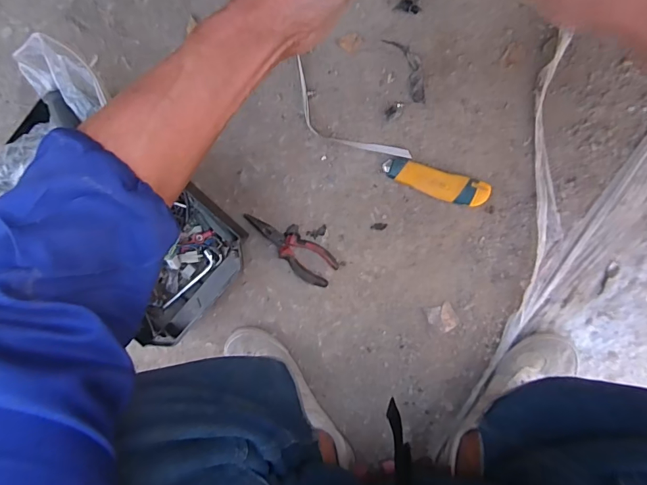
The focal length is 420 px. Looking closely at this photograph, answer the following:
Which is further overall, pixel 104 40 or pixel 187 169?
pixel 104 40

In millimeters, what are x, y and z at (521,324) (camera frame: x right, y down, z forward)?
(298, 124, 652)

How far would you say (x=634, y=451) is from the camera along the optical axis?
33.0 centimetres

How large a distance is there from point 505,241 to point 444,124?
19.7 cm

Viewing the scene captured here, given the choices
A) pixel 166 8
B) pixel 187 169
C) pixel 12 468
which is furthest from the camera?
pixel 166 8

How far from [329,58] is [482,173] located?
0.282 m

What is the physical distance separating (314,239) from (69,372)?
461 millimetres

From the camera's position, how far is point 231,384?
434mm

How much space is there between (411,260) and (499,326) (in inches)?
6.63

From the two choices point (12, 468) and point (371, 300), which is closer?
point (12, 468)

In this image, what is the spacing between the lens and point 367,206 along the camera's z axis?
0.644 m

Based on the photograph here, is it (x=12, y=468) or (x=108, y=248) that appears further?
(x=108, y=248)

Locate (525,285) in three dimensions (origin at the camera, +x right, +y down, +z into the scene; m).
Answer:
(0.304, 0.066, 0.653)

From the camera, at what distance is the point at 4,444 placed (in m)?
0.176

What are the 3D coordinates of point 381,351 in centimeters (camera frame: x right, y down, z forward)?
(8.8, 16.9, 65.3)

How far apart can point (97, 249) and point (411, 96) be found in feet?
1.676

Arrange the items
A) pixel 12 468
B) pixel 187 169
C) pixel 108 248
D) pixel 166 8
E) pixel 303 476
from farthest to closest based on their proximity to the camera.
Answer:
pixel 166 8
pixel 303 476
pixel 187 169
pixel 108 248
pixel 12 468

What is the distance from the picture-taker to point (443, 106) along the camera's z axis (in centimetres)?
63.7

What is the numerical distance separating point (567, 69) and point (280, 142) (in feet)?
1.394

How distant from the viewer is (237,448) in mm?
275

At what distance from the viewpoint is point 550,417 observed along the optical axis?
1.473 feet

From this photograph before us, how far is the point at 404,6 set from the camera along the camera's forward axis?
624 millimetres

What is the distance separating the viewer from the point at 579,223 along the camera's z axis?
25.53 inches
